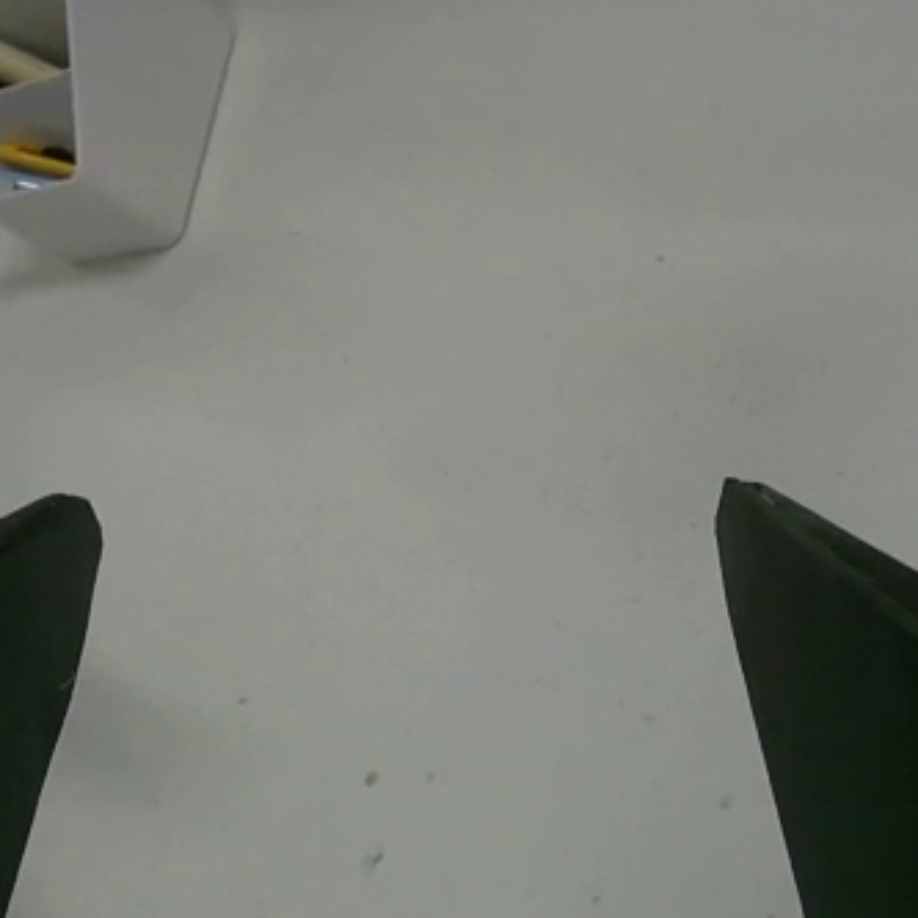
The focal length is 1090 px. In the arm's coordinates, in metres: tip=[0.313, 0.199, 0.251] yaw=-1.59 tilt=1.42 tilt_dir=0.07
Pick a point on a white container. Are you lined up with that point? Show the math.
White container: pixel (103, 6)
Going straight down, the gripper lands at: (816, 766)
Gap right in the image ≈ -0.246 m
Gap up in the image ≈ 0.352 m
Image right, in the arm's axes = (cos(yaw), sin(yaw)) = (cos(-1.59), sin(-1.59)) = (-0.019, -1.000)
Image up, in the arm's axes = (-sin(yaw), cos(yaw)) = (1.000, -0.019)
Move = gap right × image right + gap up × image up = -0.246 × (-0.019, -1.000) + 0.352 × (1.000, -0.019) = (0.357, 0.239) m
Goal = tip + move = (0.313, 0.199) + (0.357, 0.239) = (0.670, 0.438) m
Distance to move = √(0.357² + 0.239²) = 0.430 m
Lined up (within 0.02 m)? 0.430 ≥ 0.02, so no
